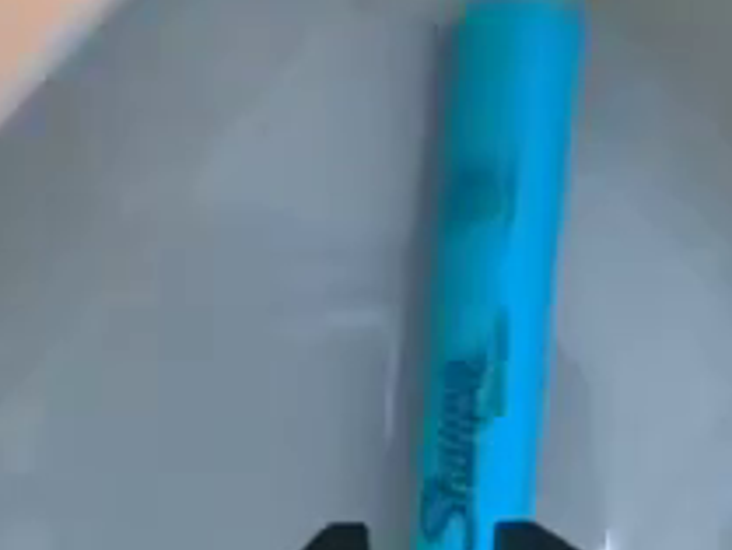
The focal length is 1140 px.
Query: Give me the depth of the point at (337, 106). Use inches. Leave out the unit.
Result: 6.9
Query: What distance separates the point at (120, 282) from the camera? Use inches. Leave out the unit.
Result: 6.6
Query: how far the point at (155, 537) from the point at (334, 404)
Use inches. Leave out the unit.
Result: 1.3
Query: i need the depth for the point at (334, 404)
Use inches. Leave out the unit.
Result: 6.8
